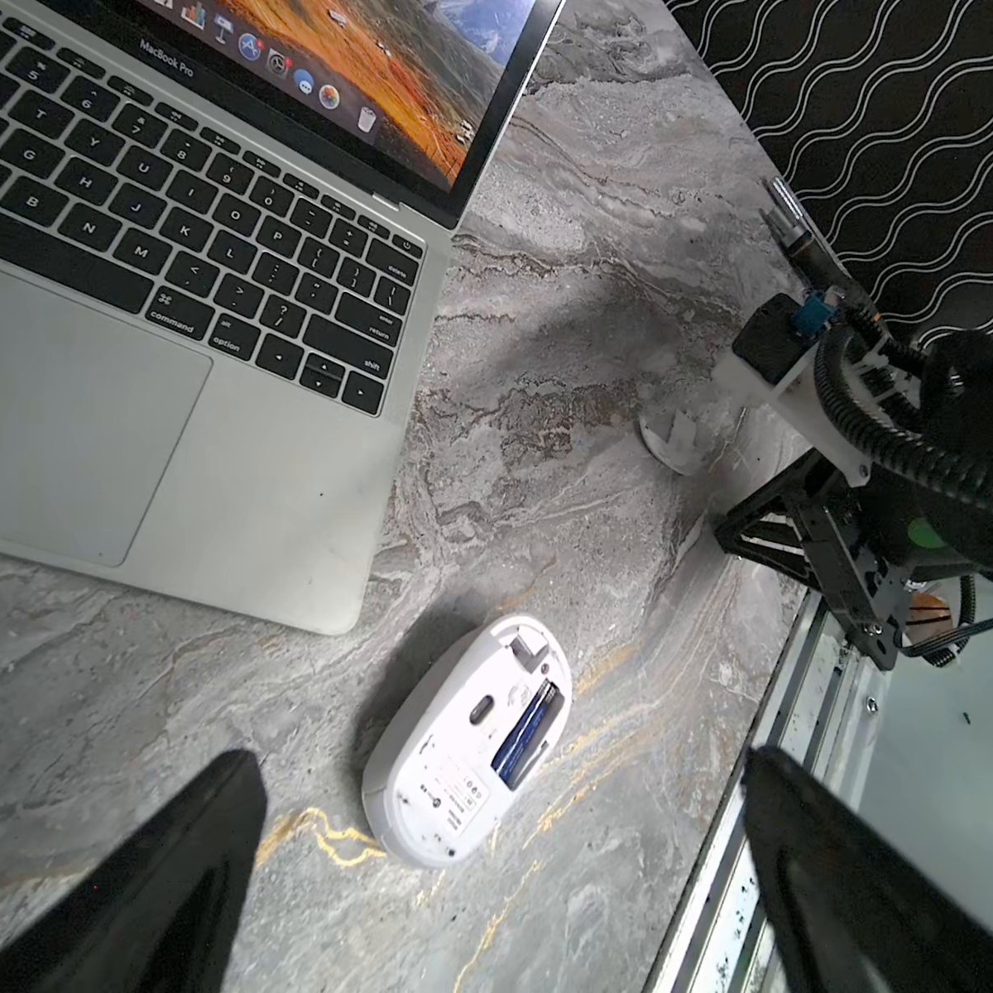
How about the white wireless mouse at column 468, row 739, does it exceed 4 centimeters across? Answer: Yes
